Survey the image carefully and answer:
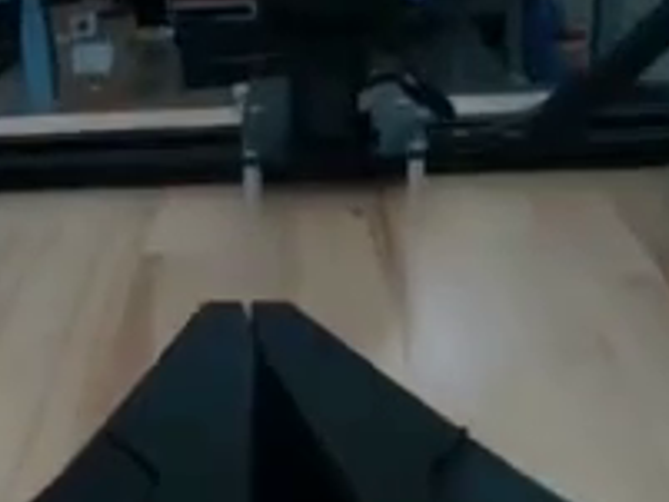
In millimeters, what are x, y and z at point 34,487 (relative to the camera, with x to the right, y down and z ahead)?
(-118, 93, 419)

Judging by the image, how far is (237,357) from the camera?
0.299ft

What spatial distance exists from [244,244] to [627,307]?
0.213m

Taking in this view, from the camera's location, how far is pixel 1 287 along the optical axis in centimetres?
58.9

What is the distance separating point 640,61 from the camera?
71.2 centimetres

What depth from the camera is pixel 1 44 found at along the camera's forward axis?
3257mm

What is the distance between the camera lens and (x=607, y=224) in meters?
0.651

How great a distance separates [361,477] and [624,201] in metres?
0.637

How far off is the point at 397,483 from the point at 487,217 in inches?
23.76

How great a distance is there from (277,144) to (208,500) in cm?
67.0

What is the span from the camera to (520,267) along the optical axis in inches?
23.66

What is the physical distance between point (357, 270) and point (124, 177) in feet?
0.714

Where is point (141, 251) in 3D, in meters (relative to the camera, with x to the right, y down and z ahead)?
(-0.115, 0.000, 0.630)

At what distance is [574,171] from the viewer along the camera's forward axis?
736 mm

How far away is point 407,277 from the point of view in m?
0.590

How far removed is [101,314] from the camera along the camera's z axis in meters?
0.556

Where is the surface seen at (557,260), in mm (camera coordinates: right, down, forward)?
(117, 4, 609)
